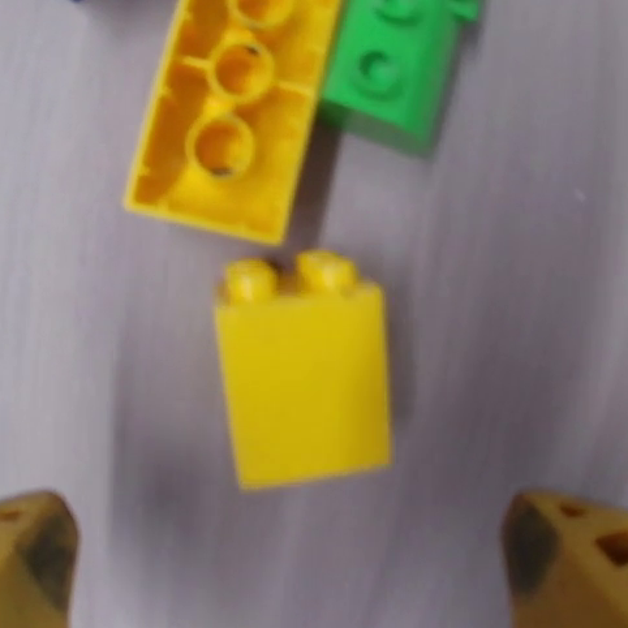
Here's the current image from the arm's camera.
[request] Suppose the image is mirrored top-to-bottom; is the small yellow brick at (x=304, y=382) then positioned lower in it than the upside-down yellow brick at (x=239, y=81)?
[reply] No
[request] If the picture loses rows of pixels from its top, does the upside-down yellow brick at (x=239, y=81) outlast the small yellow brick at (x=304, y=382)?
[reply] No
